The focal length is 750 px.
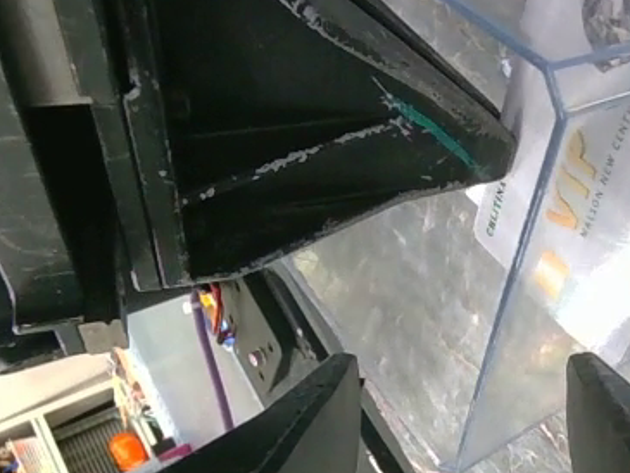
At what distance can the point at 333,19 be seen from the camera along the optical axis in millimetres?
123

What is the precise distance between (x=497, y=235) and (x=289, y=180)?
0.247ft

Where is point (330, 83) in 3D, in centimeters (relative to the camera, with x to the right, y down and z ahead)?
(0.4, -2.8, 14.2)

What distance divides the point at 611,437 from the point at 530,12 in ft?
0.34

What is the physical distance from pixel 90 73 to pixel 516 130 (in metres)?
0.10

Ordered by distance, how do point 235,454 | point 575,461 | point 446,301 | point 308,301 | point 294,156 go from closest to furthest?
point 235,454 → point 575,461 → point 294,156 → point 446,301 → point 308,301

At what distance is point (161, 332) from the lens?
700 mm

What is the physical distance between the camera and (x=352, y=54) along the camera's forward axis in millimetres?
139

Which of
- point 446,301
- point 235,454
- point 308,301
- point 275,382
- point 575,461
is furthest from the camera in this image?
point 275,382

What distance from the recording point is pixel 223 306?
0.48 m

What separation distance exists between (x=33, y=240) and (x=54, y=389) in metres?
3.77

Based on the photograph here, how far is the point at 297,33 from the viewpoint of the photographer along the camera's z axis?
0.13 m

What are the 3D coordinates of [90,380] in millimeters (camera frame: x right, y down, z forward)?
(-1012, 677, 3704)

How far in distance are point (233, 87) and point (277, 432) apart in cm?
6.5

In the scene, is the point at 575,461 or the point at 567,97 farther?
the point at 567,97

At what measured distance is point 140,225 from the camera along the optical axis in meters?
0.14

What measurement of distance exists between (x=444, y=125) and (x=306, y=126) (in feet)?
0.10

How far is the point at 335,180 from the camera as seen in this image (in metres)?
0.16

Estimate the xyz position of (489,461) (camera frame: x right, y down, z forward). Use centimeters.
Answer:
(6.3, 8.2, 26.1)

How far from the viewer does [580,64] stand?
14.8 cm

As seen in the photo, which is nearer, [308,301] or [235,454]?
[235,454]

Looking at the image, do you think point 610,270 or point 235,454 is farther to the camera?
point 610,270

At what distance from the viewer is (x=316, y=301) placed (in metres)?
0.36
